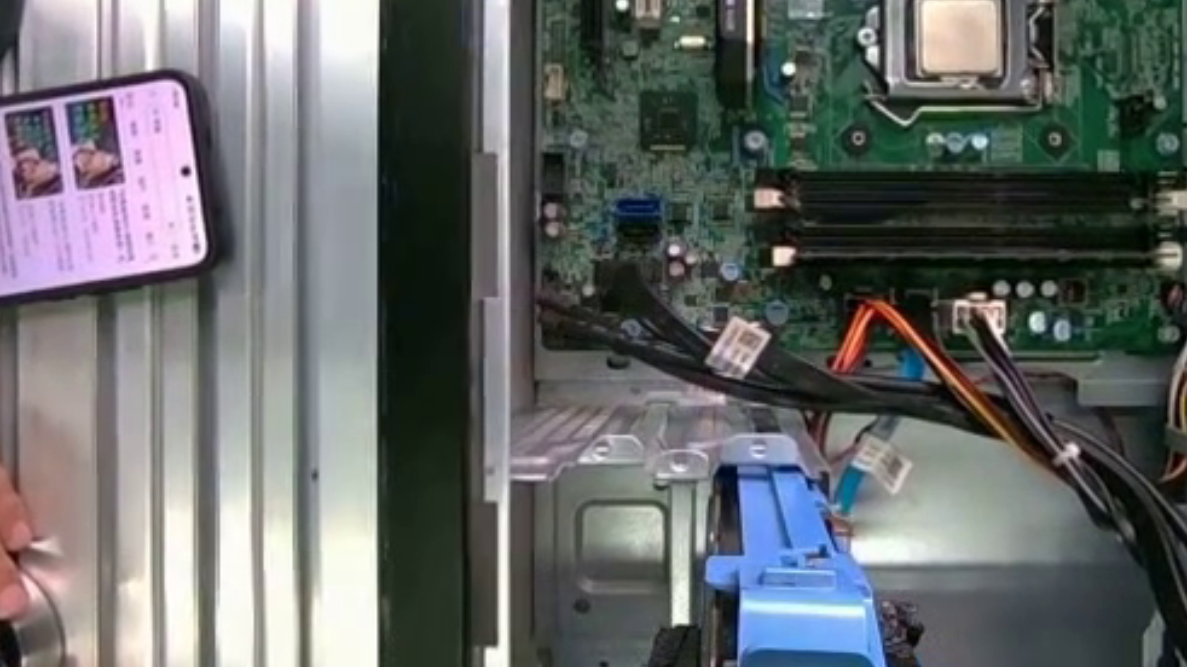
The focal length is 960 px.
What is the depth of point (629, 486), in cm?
37.3
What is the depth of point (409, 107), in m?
0.202
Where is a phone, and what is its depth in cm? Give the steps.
Location: (85, 177)
Opposite edges: (65, 87), (91, 294)
Apparent size = √((91 − 65)² + (294 − 87)²) = 209 px
Physical size ≈ 8.0 cm
Distance from the camera = focal length × physical size ÷ apparent size = 960 × 8.0 ÷ 209 = 36.7 cm
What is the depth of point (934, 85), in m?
0.356
